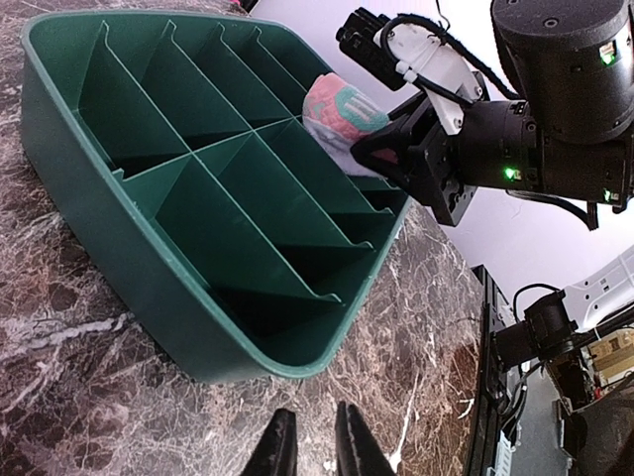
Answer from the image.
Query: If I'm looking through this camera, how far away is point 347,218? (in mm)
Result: 266 mm.
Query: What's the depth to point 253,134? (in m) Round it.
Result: 0.21 m.
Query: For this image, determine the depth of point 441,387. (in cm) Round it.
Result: 33 cm.
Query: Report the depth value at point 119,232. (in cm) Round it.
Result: 13 cm.
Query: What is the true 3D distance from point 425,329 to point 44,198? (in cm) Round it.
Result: 38 cm.
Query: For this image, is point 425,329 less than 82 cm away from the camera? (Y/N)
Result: Y.
